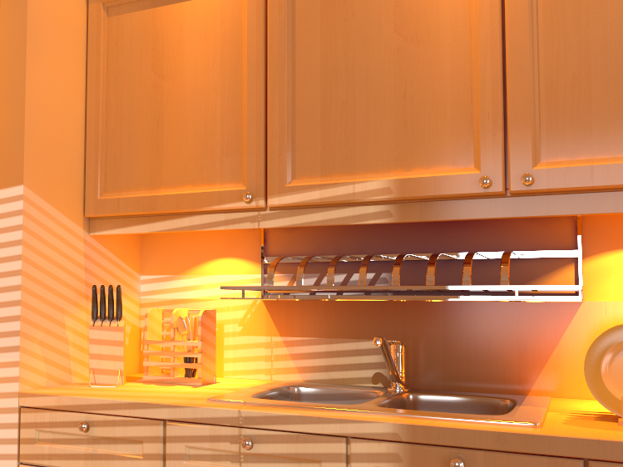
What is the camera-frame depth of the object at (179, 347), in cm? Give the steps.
Edge pixels: (179, 308), (179, 384)
Physical span across the view ≈ 23.2 cm
Span in the image = 384 − 308 = 76 px
Focal length ≈ 740 px
Depth = focal length × physical span ÷ span in the image = 740 × 23.2 ÷ 76 = 225.9 cm
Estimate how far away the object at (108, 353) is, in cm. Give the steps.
Edge pixels: (107, 319), (107, 386)
Physical span across the view ≈ 19.6 cm
Span in the image = 386 − 319 = 67 px
Depth = focal length × physical span ÷ span in the image = 740 × 19.6 ÷ 67 = 216.5 cm
